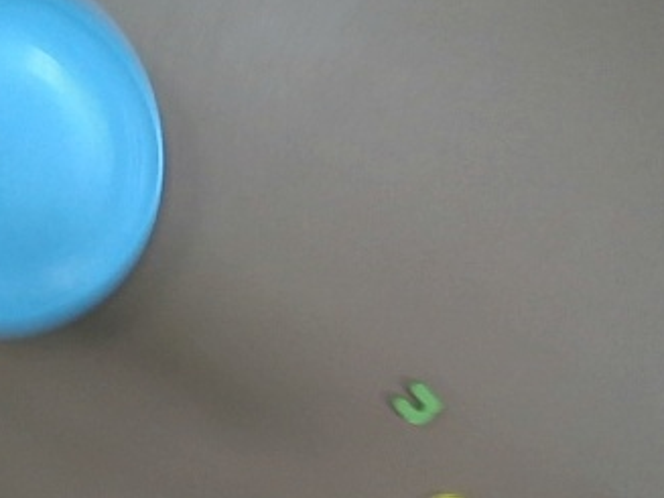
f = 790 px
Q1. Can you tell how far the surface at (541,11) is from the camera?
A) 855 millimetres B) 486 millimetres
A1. B

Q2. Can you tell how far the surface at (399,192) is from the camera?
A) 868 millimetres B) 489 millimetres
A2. B

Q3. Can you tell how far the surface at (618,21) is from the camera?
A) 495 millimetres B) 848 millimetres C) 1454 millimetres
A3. A

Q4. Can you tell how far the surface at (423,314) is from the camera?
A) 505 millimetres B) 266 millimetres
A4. A

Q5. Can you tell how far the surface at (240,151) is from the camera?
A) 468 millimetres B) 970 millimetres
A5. A

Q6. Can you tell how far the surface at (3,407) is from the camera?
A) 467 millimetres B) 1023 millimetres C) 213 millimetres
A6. A

